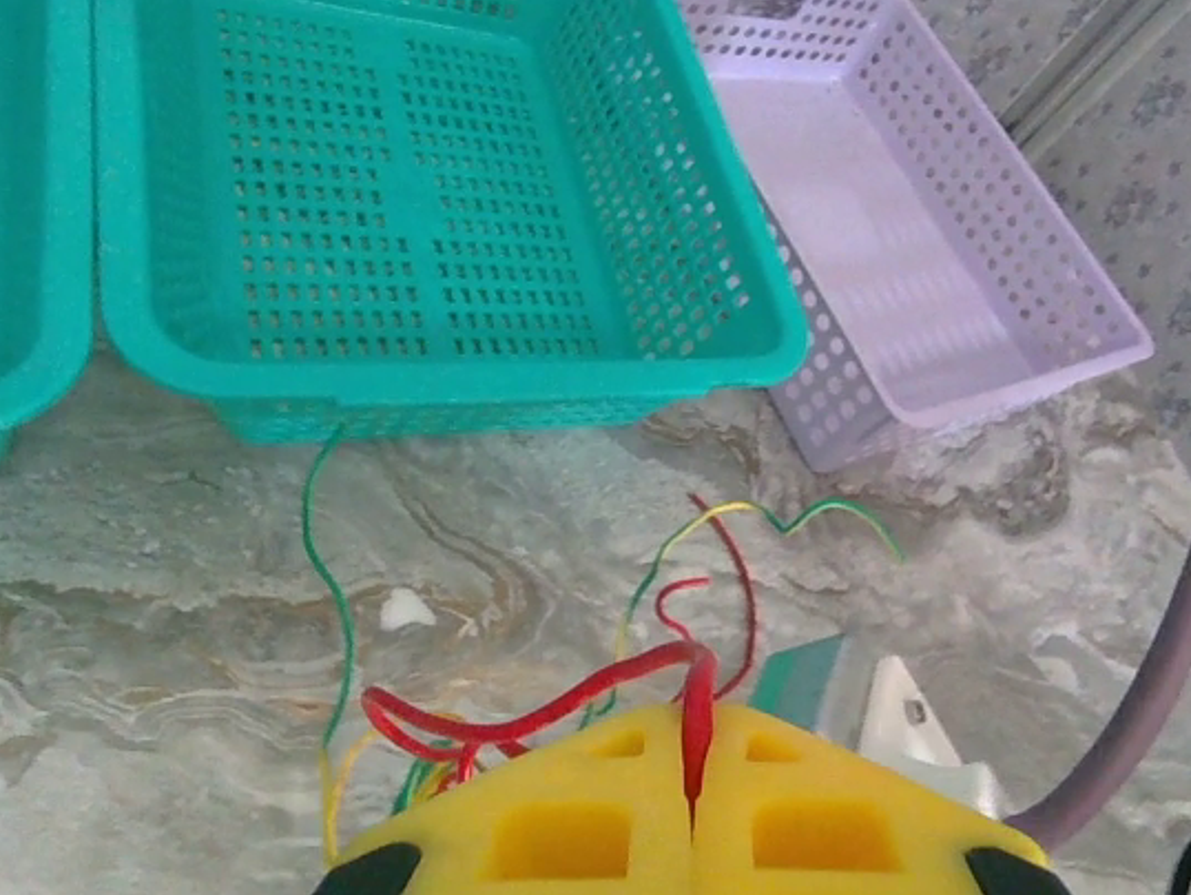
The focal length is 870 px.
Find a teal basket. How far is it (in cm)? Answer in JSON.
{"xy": [426, 187], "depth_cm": 46.3}
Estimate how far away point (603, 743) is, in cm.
8.1
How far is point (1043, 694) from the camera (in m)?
0.48
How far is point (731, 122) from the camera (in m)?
0.61
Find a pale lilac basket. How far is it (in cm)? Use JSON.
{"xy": [957, 297], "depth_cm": 62.6}
